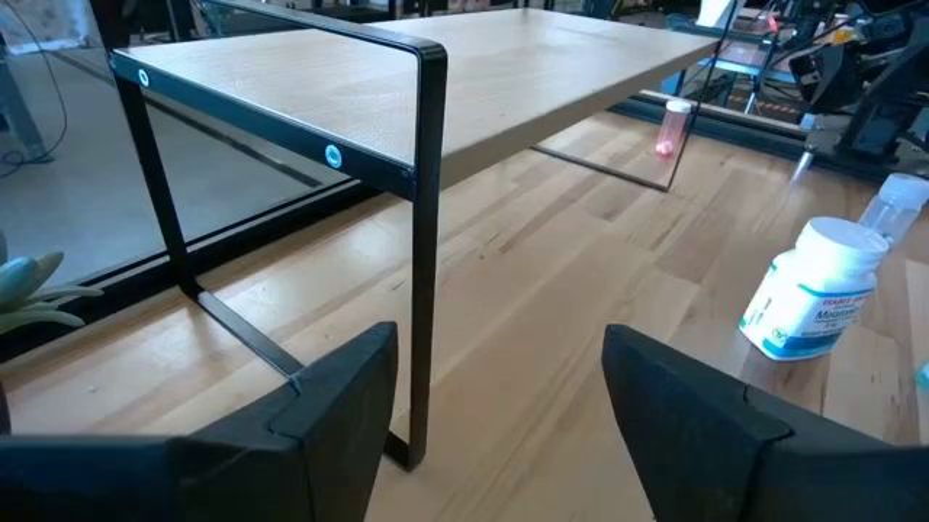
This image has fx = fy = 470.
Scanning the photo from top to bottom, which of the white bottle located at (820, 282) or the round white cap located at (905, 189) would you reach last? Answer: The white bottle
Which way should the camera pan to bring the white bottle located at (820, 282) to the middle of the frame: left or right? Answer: Right
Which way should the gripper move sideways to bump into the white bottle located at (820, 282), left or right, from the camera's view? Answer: Right
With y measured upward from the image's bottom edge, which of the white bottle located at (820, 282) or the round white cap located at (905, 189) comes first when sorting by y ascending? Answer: The white bottle
